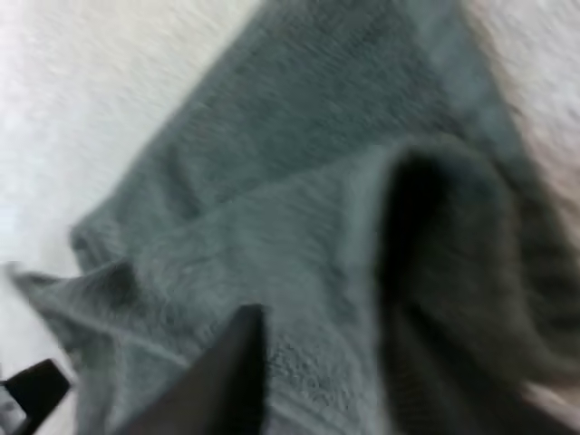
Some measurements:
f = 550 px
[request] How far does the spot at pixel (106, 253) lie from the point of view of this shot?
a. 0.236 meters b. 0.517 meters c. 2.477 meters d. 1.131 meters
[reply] a
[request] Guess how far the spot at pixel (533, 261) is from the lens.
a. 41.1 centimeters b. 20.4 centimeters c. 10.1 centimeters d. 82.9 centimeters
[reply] c
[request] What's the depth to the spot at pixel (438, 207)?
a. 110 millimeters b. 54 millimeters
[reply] a
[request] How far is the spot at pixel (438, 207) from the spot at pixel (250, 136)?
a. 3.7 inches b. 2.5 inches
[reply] b
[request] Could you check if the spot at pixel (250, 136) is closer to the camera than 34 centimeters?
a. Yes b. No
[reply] a
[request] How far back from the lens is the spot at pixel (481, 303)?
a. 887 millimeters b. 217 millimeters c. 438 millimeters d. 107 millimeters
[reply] d
